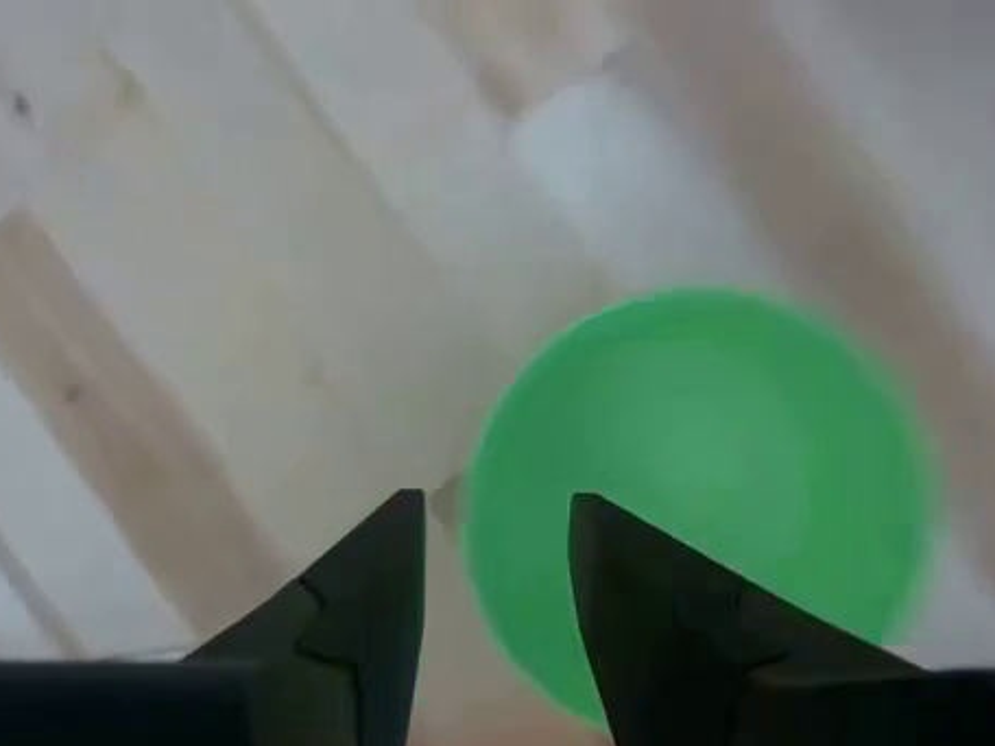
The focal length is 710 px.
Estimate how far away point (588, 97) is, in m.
0.22
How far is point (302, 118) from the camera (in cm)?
22.4
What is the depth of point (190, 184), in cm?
22.8
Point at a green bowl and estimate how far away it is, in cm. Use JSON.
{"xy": [701, 502], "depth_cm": 20.7}
